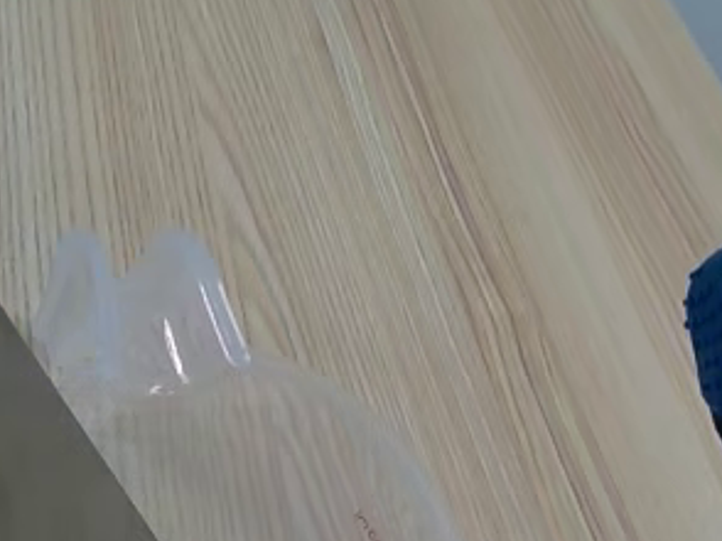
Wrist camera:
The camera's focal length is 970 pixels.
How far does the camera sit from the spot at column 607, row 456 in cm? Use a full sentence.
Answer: The spot at column 607, row 456 sits 33.8 cm from the camera.
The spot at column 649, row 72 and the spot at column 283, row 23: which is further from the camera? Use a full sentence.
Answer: Ranking the spot at column 649, row 72 and the spot at column 283, row 23 by depth, the farther comes out as the spot at column 649, row 72.
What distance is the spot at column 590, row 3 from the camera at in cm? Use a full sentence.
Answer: Seen from the camera, the spot at column 590, row 3 lies at a depth of 52.6 cm.
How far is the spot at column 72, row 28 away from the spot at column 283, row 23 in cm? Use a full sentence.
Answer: In the real scene, the spot at column 72, row 28 and the spot at column 283, row 23 are separated by 9.1 cm, point to point.
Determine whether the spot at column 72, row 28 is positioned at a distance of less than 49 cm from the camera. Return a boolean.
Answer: true
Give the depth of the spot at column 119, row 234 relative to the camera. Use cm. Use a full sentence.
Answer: From where the picture was taken, the spot at column 119, row 234 is about 30.6 cm away.
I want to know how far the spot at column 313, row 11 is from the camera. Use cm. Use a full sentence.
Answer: Relative to the camera, the spot at column 313, row 11 sits at a depth of 41.8 cm.
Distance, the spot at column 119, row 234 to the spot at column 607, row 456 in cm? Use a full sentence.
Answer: The direct distance between the spot at column 119, row 234 and the spot at column 607, row 456 works out to 18.3 cm.
